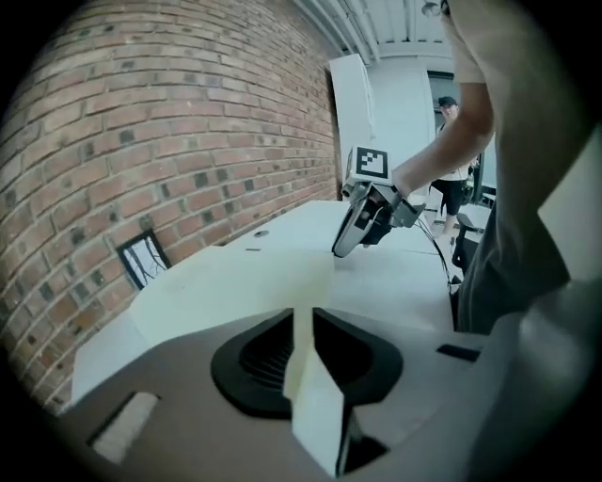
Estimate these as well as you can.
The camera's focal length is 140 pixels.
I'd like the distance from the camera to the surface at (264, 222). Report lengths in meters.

0.633 meters

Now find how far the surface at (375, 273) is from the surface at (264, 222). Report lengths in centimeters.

50.9 centimeters

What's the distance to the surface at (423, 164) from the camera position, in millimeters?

192 millimeters

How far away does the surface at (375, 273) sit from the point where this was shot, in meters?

0.268 meters

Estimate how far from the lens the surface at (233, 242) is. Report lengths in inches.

18.9 inches

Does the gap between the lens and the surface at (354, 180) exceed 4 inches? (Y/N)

Y

